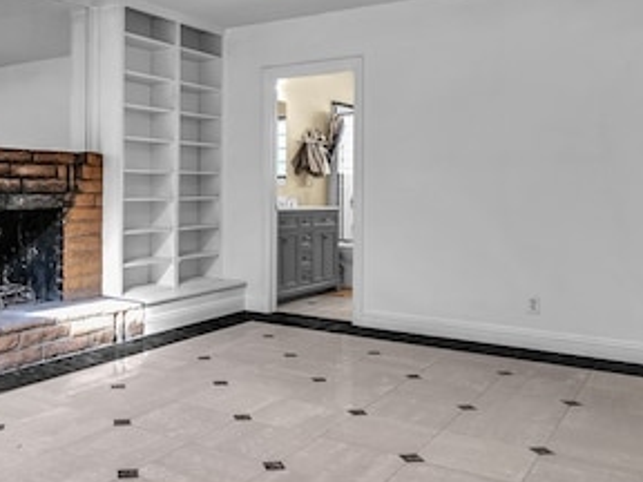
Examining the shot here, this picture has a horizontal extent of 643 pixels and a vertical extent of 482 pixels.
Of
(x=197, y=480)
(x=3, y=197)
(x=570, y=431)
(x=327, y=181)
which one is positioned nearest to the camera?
(x=197, y=480)

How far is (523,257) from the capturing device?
5.70 metres

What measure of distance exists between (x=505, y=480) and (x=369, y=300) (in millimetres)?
3153

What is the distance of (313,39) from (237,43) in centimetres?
83

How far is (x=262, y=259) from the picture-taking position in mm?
6743

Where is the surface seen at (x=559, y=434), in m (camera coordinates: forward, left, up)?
(3.83, -1.11, -0.93)

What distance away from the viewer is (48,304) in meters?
5.19

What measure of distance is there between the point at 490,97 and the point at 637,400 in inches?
93.7

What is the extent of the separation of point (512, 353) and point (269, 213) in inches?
94.8

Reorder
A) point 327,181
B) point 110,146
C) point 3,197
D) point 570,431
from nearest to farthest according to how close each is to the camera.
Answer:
1. point 570,431
2. point 3,197
3. point 110,146
4. point 327,181

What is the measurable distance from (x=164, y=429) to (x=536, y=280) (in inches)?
127

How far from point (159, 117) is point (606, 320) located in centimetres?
387

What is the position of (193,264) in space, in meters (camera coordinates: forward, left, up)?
(6.89, 1.26, -0.23)

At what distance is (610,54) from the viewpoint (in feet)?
17.4

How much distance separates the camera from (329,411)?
3.94 m

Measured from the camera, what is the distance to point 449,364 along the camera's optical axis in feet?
16.8

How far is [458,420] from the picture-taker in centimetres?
394

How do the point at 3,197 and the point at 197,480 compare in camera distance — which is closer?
the point at 197,480

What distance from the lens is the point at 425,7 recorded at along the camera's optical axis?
5.87 meters

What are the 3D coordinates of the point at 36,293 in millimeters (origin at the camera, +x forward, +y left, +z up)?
(5356, 2237, -420)

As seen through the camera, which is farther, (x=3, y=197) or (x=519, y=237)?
(x=519, y=237)

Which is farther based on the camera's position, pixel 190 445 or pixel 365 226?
pixel 365 226

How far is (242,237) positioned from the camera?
6822 mm
